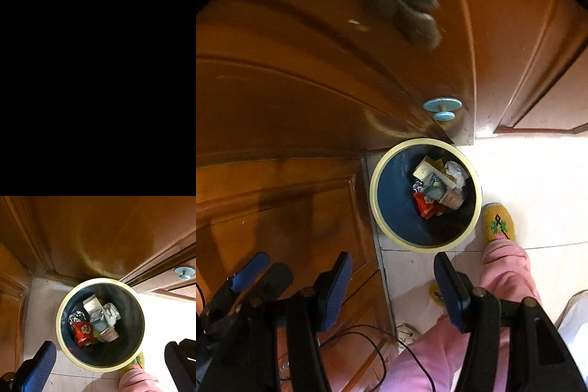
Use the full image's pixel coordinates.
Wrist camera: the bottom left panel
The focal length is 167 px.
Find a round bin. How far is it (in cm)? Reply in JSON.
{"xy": [66, 349], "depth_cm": 37.5}
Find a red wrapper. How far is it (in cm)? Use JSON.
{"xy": [83, 333], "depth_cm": 54.5}
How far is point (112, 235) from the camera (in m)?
0.214
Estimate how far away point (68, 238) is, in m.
0.242
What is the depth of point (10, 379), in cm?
6.9
